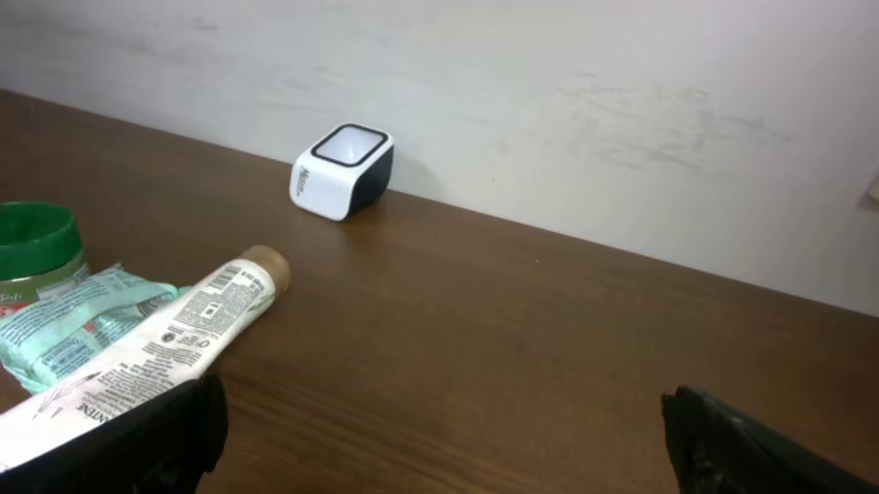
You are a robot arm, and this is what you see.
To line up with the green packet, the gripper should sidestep left.
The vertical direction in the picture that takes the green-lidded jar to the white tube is down.
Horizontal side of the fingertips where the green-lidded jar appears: left
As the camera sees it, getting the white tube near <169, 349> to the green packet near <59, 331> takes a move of 6.0 cm left, 1.4 cm up and 1.3 cm back.
